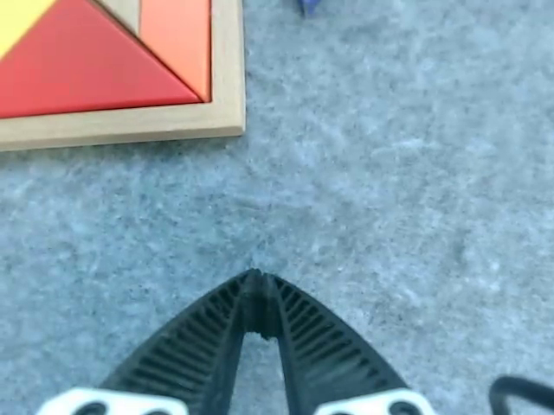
Find the depth of the spot at pixel [95, 56].
A. 299 mm
B. 64 mm
C. 139 mm
D. 30 mm
C
Depth estimate for the spot at pixel [508, 109], please.
A. 134 mm
B. 229 mm
C. 390 mm
A
distance from camera to the spot at pixel [183, 294]?
A. 197 mm
B. 135 mm
B
What distance separates the spot at pixel [240, 175] from the camera?
A. 636 mm
B. 139 mm
C. 65 mm
D. 297 mm
B
Work out whether the spot at pixel [148, 392] or the spot at pixel [461, 72] is the more distant one.
A. the spot at pixel [148, 392]
B. the spot at pixel [461, 72]
B
